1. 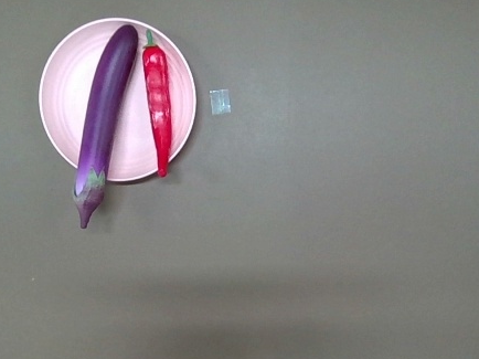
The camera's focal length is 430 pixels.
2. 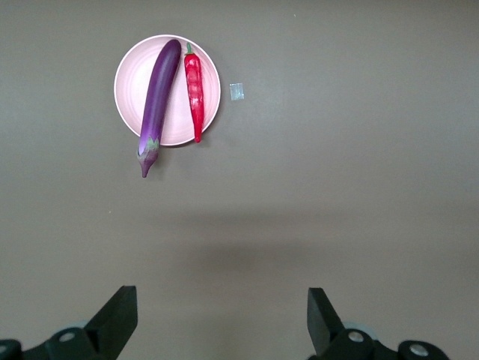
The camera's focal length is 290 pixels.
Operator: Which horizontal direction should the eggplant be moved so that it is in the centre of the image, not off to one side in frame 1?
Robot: right
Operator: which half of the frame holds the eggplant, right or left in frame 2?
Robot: left
